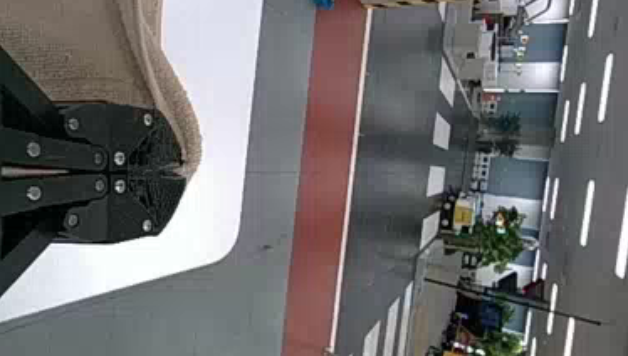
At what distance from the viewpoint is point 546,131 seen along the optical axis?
44.220ft

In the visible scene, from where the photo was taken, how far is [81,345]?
1.109m

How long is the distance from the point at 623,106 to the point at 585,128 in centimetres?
281.4

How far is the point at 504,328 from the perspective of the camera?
13027 mm

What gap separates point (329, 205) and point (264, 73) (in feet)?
4.066

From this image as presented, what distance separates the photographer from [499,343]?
39.264 feet

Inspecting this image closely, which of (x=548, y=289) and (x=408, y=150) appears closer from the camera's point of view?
(x=408, y=150)

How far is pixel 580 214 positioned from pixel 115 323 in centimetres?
912.6

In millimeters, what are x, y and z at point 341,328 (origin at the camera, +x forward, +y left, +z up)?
(3290, -245, -1344)

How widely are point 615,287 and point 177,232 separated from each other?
667.3cm

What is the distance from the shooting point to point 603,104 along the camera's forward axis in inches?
274.98

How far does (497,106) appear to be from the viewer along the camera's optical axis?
14.065 metres

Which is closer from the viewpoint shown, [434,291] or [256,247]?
[256,247]

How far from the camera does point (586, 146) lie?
8007 millimetres

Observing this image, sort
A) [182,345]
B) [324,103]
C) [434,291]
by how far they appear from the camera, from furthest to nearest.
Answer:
[434,291] > [324,103] > [182,345]

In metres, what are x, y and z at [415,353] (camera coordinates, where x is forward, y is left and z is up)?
(7.133, -1.957, -3.392)

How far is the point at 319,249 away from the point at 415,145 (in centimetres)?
298.8

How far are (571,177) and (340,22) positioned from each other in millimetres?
9321

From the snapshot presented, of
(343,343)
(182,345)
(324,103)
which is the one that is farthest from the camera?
(343,343)

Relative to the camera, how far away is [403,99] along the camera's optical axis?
4.253 meters

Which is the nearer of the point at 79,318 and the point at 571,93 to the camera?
the point at 79,318

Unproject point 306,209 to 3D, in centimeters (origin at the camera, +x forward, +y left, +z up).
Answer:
(239.0, 5.2, -20.2)

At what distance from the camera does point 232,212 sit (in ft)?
1.457
